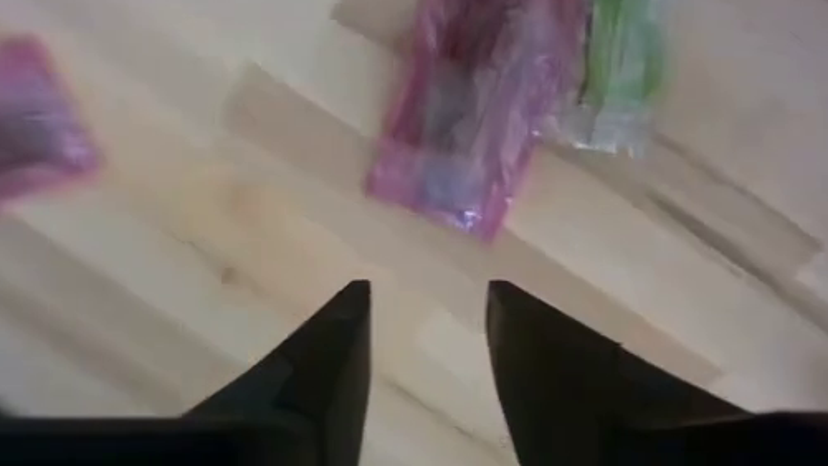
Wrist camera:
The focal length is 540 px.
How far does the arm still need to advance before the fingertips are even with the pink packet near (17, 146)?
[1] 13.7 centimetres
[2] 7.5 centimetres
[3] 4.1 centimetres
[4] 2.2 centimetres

1

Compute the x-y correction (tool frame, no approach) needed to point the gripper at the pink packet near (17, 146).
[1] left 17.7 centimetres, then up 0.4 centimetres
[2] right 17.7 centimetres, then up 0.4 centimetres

1

